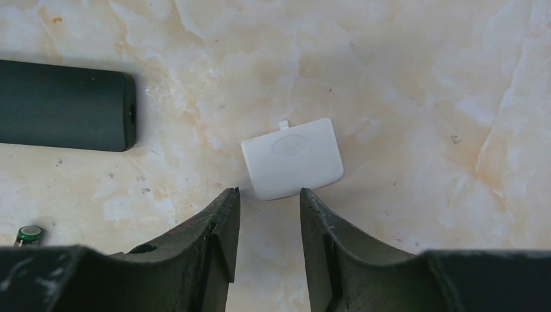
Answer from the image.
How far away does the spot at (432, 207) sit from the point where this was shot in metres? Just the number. 0.165
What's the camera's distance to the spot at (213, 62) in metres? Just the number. 0.139
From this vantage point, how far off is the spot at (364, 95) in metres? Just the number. 0.148
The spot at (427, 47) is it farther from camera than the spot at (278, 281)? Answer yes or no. no
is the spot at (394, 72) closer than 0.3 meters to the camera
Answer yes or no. yes
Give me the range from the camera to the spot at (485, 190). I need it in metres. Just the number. 0.166
